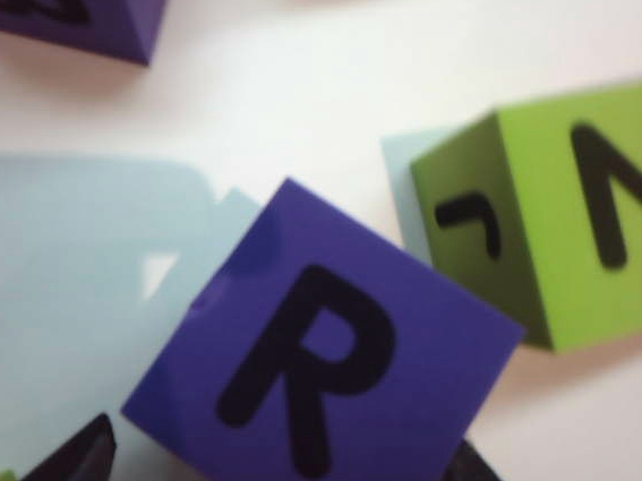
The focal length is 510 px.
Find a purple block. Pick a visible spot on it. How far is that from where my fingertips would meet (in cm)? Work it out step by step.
Where the fingertips would meet: pixel (271, 435), depth ≈ 9.5 cm
Purple block: pixel (328, 370), depth ≈ 8.3 cm
Forward = object depth − fingertip depth = 8.3 − 9.5 = -1.2 cm
Right of the fingertips ≈ 1.0 cm
Down from the fingertips ≈ -1.5 cm
Straight-line distance = √(forward² + right² + down²) = √((-1.2)² + 1.0² + (-1.5)²) = 2.2 cm
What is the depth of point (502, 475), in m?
0.145
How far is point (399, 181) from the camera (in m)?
0.150
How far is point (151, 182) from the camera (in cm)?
13.9
